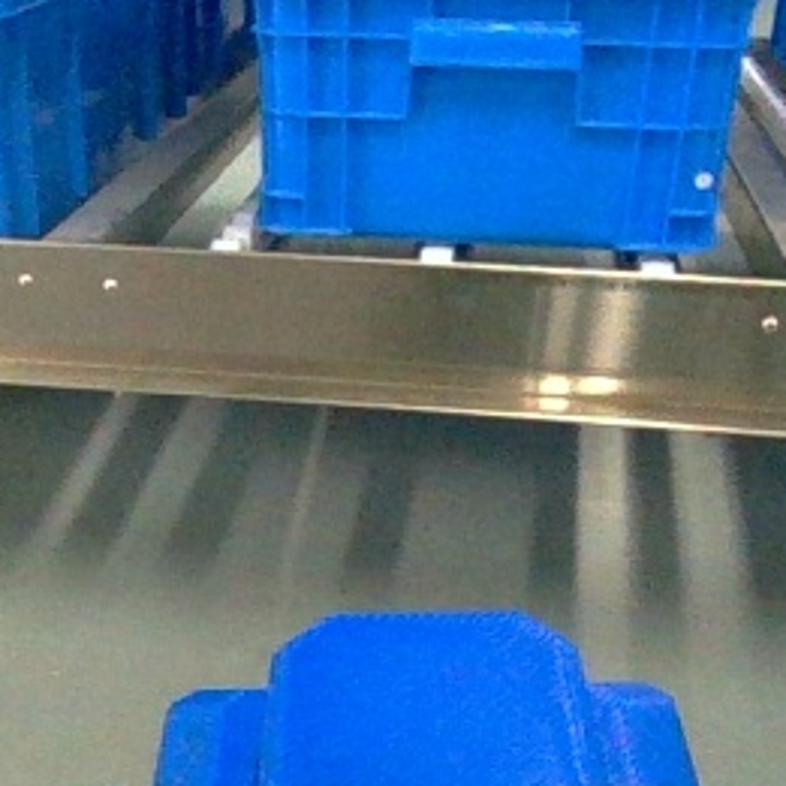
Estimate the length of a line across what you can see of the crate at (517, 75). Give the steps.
Actual size ≈ 29.4 cm
Edges: (262, 63), (737, 86)
Size in pixels = √((737 − 262)² + (86 − 63)²) = 476 px
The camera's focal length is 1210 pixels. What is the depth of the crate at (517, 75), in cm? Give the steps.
Distance = focal length × actual size ÷ size in pixels = 1210 × 29.4 ÷ 476 = 74.7 cm
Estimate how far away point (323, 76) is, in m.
0.77
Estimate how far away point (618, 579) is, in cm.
106.5
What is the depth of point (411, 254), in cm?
85.0
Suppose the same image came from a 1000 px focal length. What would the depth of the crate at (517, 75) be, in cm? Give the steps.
Distance = focal length × actual size ÷ size in pixels = 1000 × 29.4 ÷ 476 = 61.8 cm
